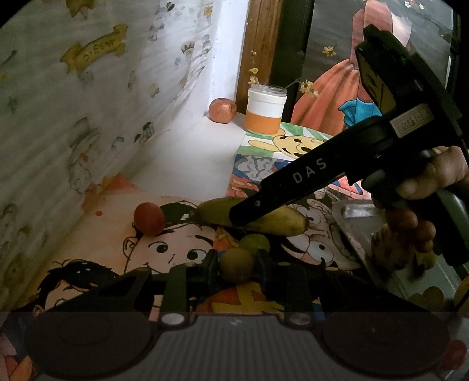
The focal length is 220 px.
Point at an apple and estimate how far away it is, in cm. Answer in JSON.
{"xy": [222, 110], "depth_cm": 46.2}
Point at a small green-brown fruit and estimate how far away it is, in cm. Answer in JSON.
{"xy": [236, 263], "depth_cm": 14.6}
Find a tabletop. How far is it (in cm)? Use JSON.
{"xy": [187, 163], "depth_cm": 30.6}
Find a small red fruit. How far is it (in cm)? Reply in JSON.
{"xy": [148, 218], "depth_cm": 18.0}
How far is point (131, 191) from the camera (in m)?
0.226
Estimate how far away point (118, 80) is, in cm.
14.7
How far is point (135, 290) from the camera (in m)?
0.073
